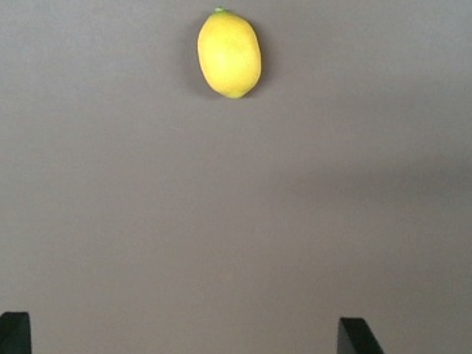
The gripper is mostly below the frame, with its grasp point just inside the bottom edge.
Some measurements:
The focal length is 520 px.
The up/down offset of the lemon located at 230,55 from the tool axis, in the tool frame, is 0.119 metres up.
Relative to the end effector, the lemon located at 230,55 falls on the right.
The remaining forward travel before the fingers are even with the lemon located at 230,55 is 0.362 metres.
